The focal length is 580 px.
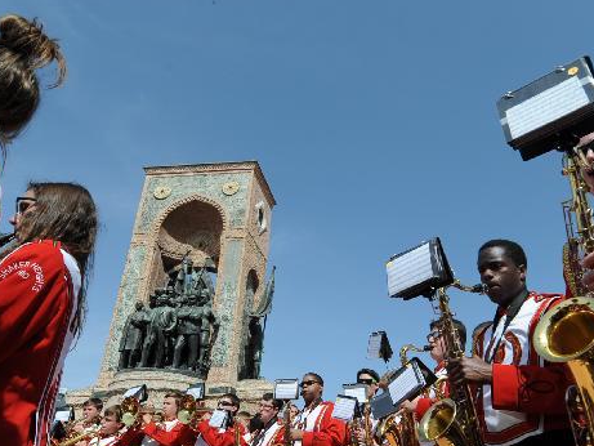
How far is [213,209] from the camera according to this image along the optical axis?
2782 cm

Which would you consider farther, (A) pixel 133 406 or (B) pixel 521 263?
(A) pixel 133 406

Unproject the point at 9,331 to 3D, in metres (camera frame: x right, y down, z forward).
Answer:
(-0.94, 0.37, 2.07)

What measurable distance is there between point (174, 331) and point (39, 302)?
20492 mm

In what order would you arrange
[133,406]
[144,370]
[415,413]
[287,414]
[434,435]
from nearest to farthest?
[434,435], [415,413], [287,414], [133,406], [144,370]

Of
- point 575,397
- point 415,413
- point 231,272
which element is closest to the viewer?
point 575,397

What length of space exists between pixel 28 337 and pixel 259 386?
60.2ft

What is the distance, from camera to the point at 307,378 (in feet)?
25.4

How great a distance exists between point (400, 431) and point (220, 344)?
64.2ft

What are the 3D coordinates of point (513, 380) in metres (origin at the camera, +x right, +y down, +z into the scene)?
(1.05, 0.77, 2.67)

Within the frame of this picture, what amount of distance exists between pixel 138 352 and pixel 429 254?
2029cm

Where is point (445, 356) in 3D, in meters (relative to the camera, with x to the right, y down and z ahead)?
(1.02, 0.91, 3.83)

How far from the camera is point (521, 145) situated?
236 cm

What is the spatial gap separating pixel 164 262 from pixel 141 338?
5094mm

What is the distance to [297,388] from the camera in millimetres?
7771

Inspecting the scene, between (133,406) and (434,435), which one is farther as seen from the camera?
(133,406)

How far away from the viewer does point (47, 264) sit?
7.50 ft

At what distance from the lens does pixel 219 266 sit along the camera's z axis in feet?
84.6

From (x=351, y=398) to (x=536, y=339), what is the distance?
4485 millimetres

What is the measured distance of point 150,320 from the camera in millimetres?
22364

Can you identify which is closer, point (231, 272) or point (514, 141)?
point (514, 141)

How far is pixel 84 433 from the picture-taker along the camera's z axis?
27.5 feet

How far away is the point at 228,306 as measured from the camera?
24850 mm
